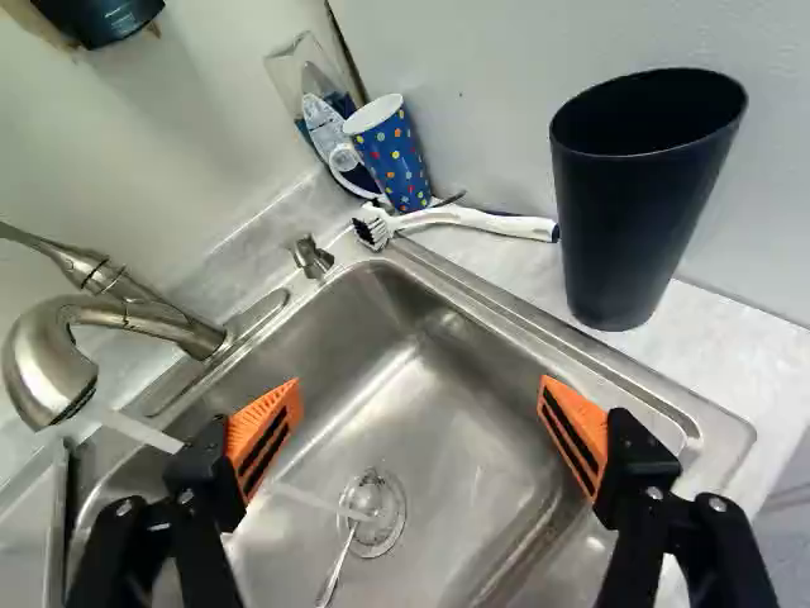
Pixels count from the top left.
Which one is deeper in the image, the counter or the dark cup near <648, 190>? counter
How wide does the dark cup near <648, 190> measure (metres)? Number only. 0.092
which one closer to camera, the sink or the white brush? white brush
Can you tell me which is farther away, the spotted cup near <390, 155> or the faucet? spotted cup
